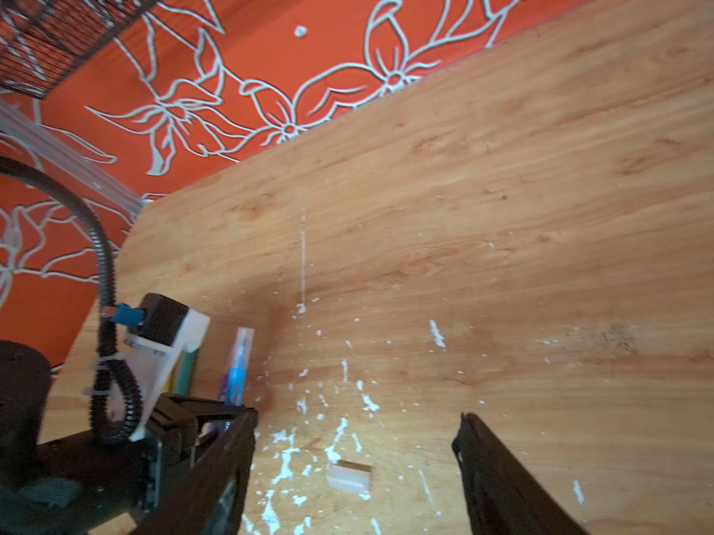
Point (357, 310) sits 35.0 centimetres from the camera.
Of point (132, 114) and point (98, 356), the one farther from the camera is point (132, 114).
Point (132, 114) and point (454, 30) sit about 63.7 centimetres from each other.
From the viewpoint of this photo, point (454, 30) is 47.2 centimetres away.
